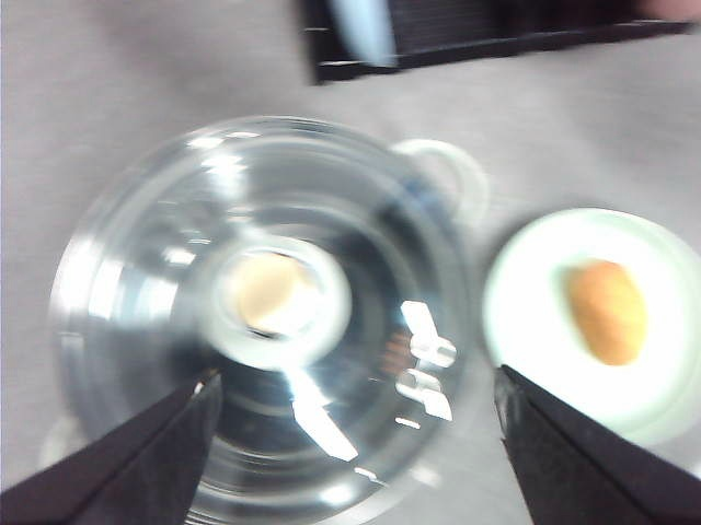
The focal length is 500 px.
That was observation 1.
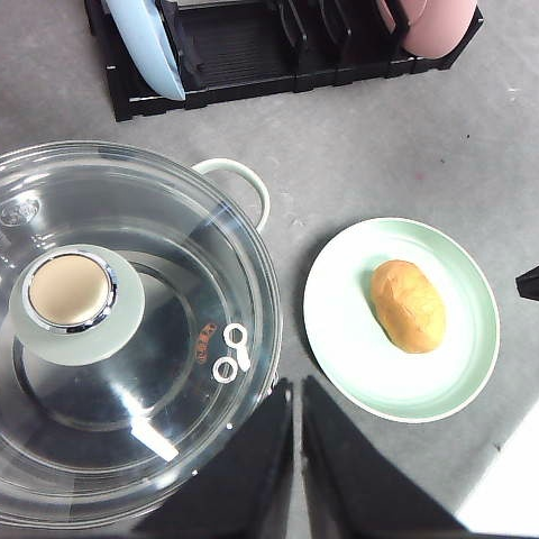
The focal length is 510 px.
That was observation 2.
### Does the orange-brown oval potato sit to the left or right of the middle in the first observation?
Right.

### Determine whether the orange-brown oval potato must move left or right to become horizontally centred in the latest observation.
Left.

